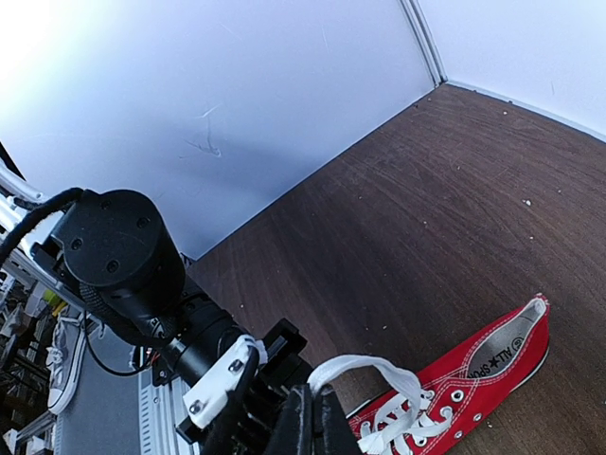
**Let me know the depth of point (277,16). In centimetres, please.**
around 50.7 cm

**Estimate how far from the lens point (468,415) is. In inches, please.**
around 7.7 in

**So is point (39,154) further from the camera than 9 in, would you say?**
yes

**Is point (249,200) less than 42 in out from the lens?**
yes

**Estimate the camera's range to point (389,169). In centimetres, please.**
around 52.0 cm

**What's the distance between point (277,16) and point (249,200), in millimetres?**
around 382 mm

